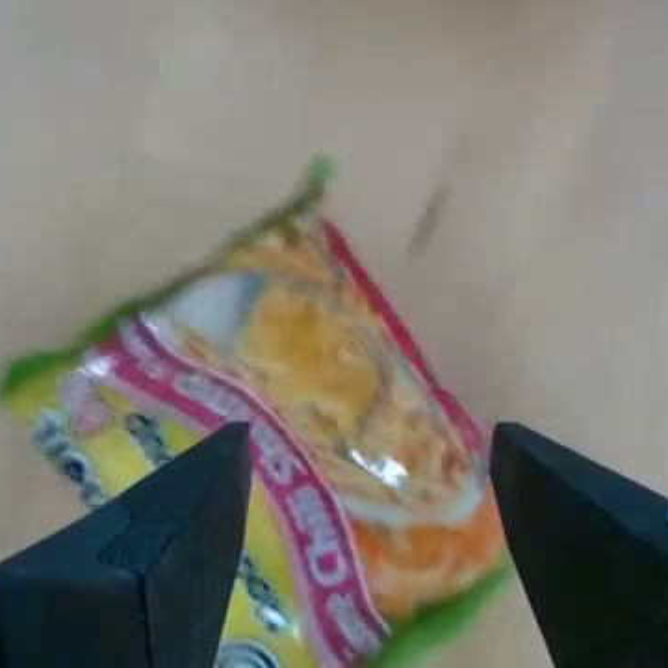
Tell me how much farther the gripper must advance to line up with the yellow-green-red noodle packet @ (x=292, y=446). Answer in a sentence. Depth-wise, along the approach, the yellow-green-red noodle packet @ (x=292, y=446) lies in front of the fingers by 39 mm.
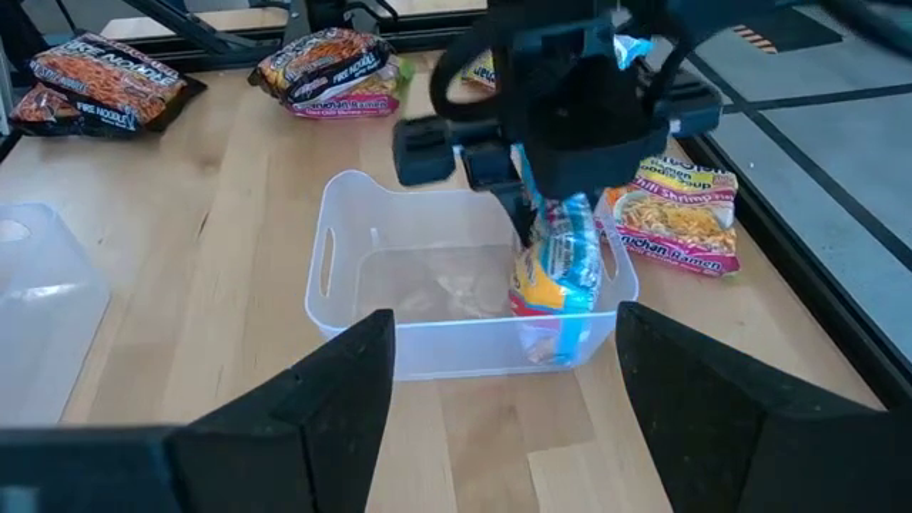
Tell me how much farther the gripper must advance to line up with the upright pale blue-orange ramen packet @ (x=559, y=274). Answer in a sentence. Depth-wise, along the approach, the upright pale blue-orange ramen packet @ (x=559, y=274) lies in front of the fingers by 155 mm.
